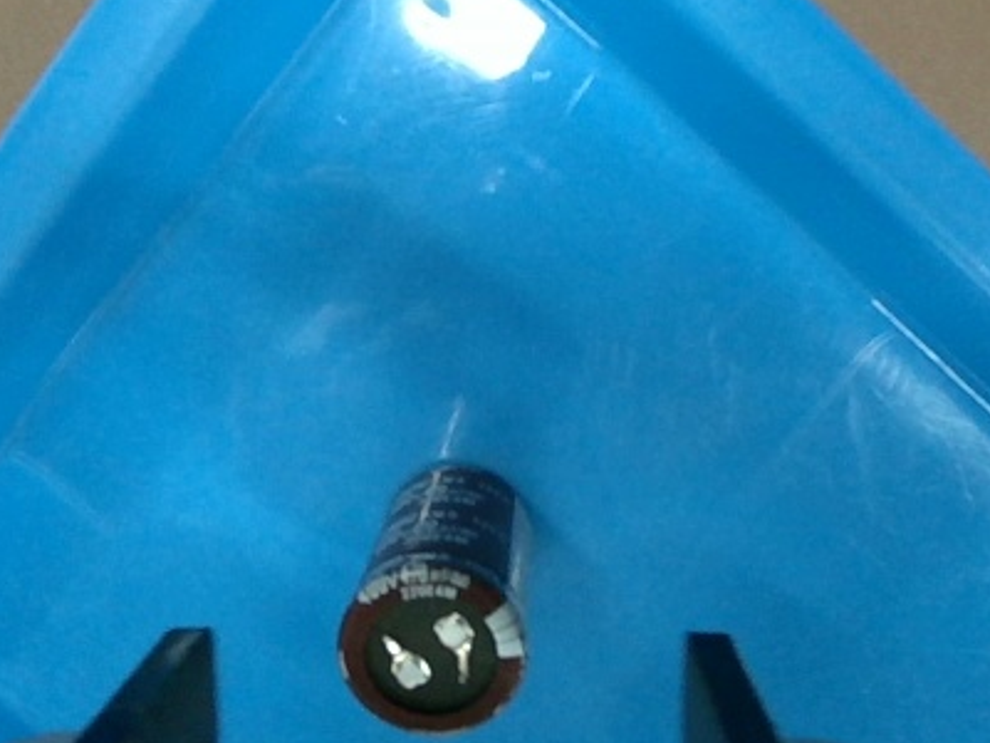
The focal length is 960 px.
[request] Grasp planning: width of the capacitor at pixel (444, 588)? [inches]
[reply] 1 inch
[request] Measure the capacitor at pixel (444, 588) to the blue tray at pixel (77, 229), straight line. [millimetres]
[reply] 91 millimetres
